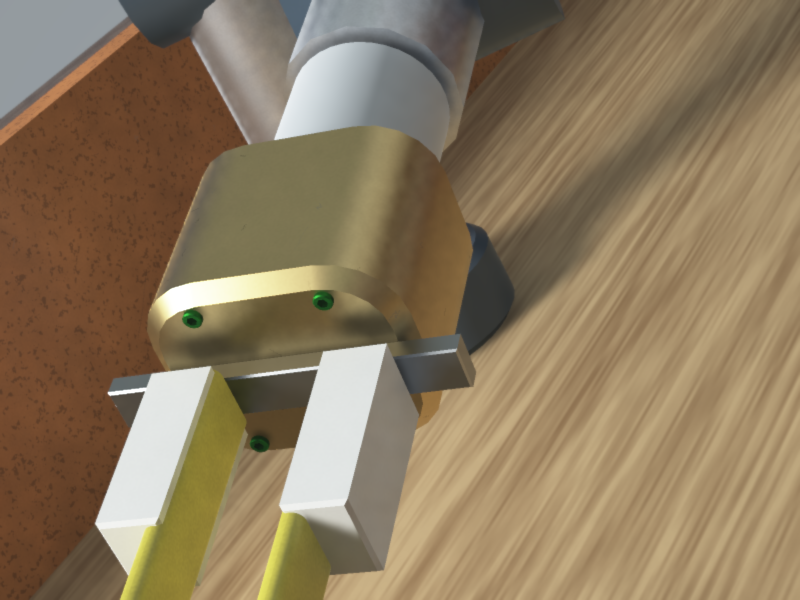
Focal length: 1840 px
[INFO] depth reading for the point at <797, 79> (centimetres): 86.2
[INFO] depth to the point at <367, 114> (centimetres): 48.8
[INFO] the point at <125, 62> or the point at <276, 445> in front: point at <276, 445>
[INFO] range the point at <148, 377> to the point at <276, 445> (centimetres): 3.8
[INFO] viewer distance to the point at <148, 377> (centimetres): 45.5
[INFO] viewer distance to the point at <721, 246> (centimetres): 74.5
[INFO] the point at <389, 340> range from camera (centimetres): 43.5
